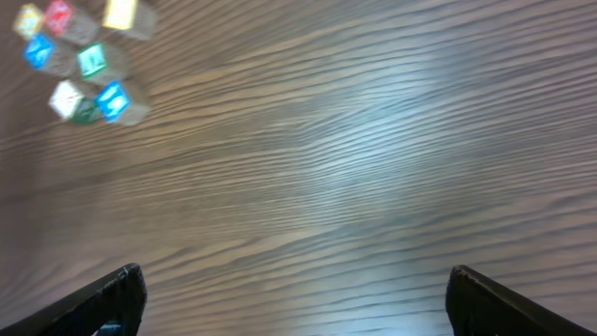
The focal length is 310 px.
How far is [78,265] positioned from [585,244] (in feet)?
1.521

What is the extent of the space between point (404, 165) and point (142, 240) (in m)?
0.265

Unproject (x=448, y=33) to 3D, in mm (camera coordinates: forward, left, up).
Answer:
(228, -110, 99)

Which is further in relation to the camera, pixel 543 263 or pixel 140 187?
pixel 140 187

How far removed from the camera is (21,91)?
0.370 meters

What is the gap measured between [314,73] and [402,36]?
2.87 inches

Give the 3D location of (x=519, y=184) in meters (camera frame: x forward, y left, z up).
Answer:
(0.218, -0.153, -0.012)

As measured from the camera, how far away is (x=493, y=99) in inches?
8.71

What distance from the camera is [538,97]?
21.3cm

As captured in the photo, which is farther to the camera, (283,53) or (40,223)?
(40,223)

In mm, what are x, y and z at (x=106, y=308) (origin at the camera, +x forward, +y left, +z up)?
(76, 47, -35)

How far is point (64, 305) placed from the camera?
0.065 metres

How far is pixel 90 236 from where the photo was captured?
0.342 meters

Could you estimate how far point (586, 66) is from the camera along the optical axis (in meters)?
0.205

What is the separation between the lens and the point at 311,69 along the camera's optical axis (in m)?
0.261

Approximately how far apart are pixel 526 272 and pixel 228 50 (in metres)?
0.293

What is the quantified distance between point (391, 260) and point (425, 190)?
0.060 m

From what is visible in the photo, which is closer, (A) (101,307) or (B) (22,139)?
(A) (101,307)

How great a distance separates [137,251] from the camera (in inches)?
12.68

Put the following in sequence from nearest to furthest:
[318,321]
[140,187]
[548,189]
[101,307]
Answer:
[101,307], [548,189], [318,321], [140,187]

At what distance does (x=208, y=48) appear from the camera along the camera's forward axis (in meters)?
0.290

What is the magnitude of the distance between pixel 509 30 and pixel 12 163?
1.747 feet

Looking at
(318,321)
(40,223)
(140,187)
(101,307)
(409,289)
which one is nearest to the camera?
(101,307)
